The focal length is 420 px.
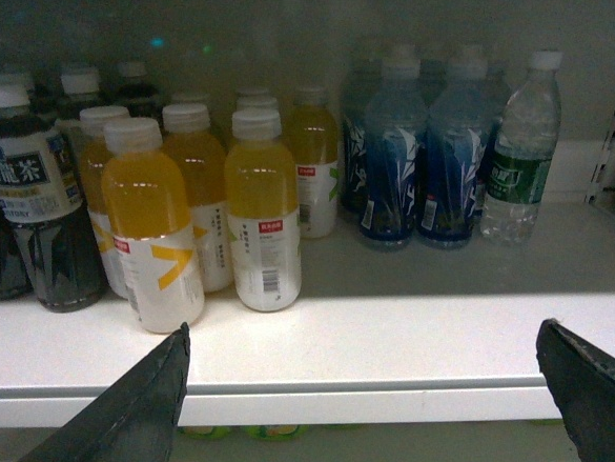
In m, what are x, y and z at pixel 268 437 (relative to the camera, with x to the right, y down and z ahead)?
(-0.054, 0.285, 0.568)

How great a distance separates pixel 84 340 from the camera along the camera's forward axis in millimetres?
386

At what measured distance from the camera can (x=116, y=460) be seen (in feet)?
0.23

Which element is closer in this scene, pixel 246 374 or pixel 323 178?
pixel 246 374

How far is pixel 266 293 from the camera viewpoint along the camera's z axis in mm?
400

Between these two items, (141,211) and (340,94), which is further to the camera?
(340,94)

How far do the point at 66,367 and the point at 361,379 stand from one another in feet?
0.82

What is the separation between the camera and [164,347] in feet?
0.29

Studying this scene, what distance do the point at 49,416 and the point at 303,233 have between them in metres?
0.32

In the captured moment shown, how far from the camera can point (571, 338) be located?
0.09 metres

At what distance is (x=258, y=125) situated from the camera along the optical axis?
34.8 centimetres

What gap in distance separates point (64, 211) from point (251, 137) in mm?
187

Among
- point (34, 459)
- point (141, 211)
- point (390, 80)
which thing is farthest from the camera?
point (390, 80)

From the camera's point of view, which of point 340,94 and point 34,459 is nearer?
point 34,459

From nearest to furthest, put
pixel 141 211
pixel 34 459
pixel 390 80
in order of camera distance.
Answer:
1. pixel 34 459
2. pixel 141 211
3. pixel 390 80

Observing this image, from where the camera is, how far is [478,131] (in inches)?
18.21

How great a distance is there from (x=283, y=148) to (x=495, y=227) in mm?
314

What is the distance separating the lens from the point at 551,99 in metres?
0.45

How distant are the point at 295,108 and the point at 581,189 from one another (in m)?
0.46

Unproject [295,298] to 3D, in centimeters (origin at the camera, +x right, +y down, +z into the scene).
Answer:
(-1.2, 6.9, 42.4)

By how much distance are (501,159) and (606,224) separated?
0.22 metres

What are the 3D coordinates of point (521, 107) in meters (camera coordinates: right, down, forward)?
(0.240, -0.138, 0.465)

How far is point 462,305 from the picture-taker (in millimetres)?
425
